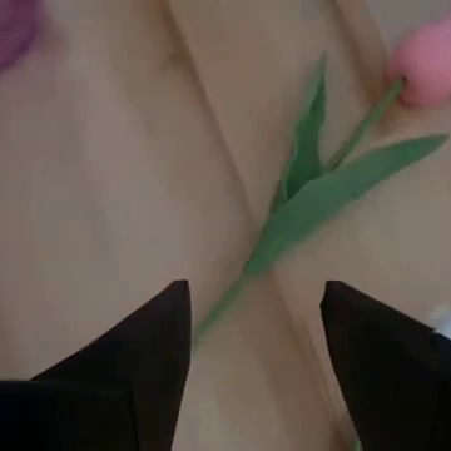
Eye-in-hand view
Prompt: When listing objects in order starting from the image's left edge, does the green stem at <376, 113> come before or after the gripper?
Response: After.

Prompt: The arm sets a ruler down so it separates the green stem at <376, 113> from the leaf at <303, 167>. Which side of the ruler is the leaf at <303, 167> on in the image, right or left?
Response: Left.

